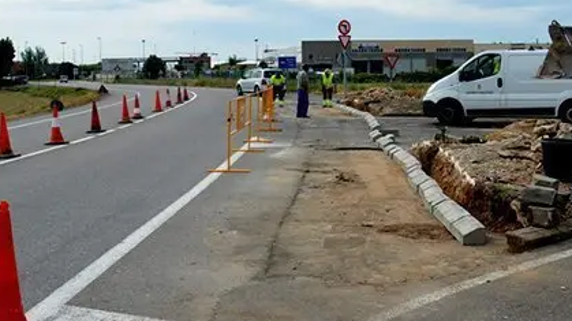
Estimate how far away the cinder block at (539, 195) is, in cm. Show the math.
Endpoints: (520, 194), (557, 198)
Physical span ≈ 35.1 cm
Apparent span = √((557 − 520)² + (198 − 194)²) = 37 px
Focal length ≈ 790 px
Depth = focal length × physical span / apparent span = 790 × 35.1 / 37 = 749.4 cm
